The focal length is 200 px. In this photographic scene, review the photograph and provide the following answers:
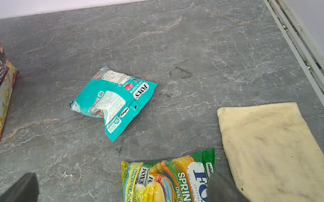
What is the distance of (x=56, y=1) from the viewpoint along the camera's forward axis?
63.2cm

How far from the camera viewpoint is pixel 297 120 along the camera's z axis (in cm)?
39.1

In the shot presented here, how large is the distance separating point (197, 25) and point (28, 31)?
1.809 feet

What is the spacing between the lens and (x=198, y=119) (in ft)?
1.330

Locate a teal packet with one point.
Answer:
(113, 99)

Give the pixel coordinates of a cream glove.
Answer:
(271,160)

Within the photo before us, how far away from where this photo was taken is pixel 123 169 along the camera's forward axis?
1.127ft

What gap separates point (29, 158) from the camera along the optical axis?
1.220ft

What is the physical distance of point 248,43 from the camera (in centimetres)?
49.7

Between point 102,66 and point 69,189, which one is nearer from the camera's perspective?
point 69,189

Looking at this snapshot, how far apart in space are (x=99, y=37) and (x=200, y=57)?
0.285 metres

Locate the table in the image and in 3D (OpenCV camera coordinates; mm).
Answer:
[203, 38], at (101, -150, 515)

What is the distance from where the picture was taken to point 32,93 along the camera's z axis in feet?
1.482

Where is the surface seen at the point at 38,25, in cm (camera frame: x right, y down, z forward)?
(-42.6, -24.3, 59.7)

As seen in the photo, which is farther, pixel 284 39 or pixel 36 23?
pixel 36 23

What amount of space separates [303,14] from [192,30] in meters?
0.279

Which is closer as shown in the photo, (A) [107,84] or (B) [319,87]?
(A) [107,84]

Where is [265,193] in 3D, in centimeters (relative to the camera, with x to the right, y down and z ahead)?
(13.7, 11.6, 33.2)

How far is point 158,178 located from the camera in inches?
12.66

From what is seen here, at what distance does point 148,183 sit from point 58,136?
0.209 meters
